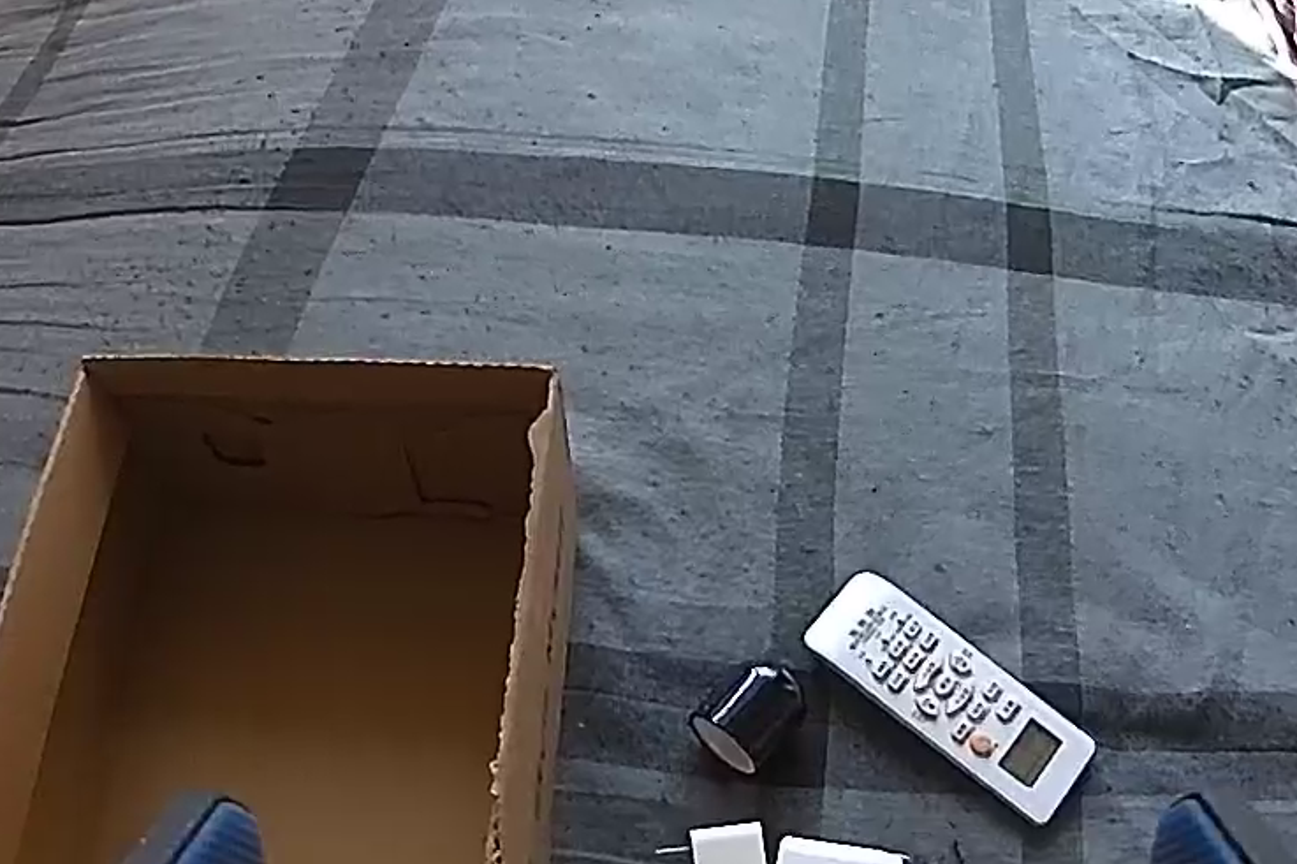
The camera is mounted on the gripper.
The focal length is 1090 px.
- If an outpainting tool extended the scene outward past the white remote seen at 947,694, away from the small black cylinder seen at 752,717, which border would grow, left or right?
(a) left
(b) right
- b
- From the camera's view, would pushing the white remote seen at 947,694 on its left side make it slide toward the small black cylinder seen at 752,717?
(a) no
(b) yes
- a
